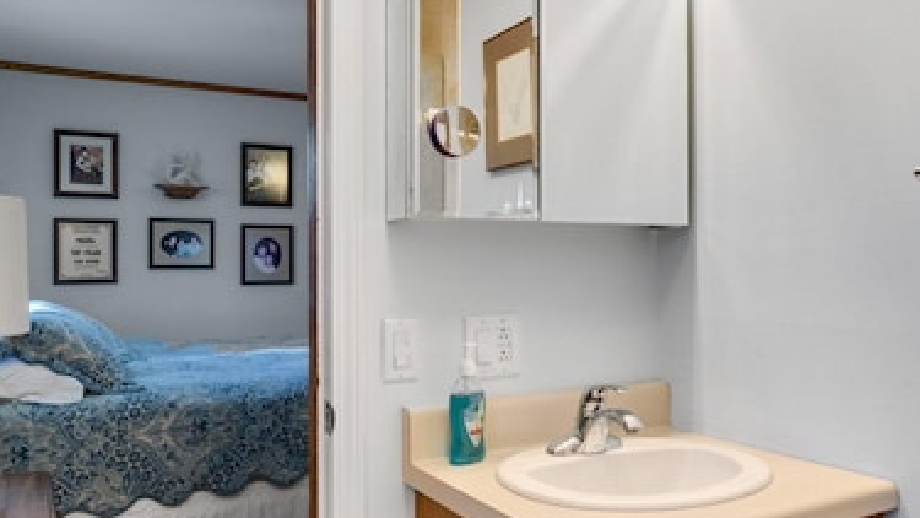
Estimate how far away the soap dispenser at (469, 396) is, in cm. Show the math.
Opposite edges: (467, 341), (466, 466)
Physical size ≈ 22.7 cm
Size in pixels = √((467 - 466)² + (466 - 341)²) = 125 px
Focal length ≈ 770 px
Distance from the camera = focal length × physical size / size in pixels = 770 × 22.7 / 125 = 139.8 cm
